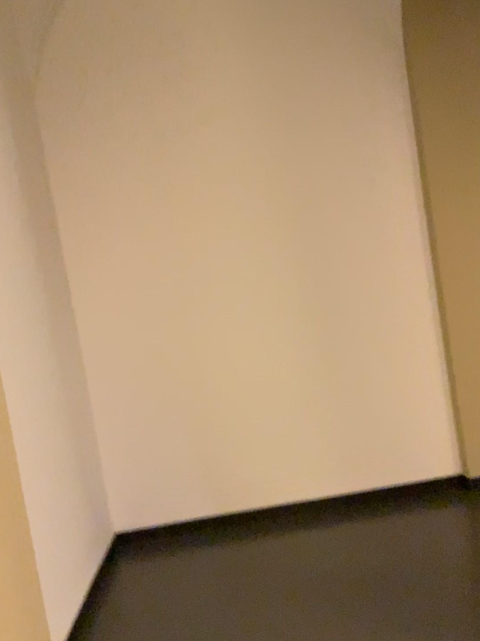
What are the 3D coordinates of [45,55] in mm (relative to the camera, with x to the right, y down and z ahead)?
(-1188, -1620, 4427)

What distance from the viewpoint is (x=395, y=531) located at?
13.4 ft

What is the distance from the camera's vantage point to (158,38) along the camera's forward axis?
14.6 ft

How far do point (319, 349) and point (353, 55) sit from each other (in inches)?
72.8

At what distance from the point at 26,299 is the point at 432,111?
107 inches

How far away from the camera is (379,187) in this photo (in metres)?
4.50

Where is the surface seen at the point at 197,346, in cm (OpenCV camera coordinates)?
(-27, 16, 450)

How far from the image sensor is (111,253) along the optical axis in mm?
4485

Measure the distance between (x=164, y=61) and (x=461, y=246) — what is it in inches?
85.6

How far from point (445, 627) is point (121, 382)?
2.45 m

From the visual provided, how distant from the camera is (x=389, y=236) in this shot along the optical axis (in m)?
4.51

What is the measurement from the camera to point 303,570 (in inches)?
146

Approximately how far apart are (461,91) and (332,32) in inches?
34.6

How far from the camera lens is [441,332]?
4.48 m

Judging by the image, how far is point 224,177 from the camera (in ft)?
14.7

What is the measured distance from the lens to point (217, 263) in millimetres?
4500

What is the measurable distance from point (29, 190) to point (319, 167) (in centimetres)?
179

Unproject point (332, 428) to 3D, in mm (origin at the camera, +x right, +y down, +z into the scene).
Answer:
(601, 698, 4525)
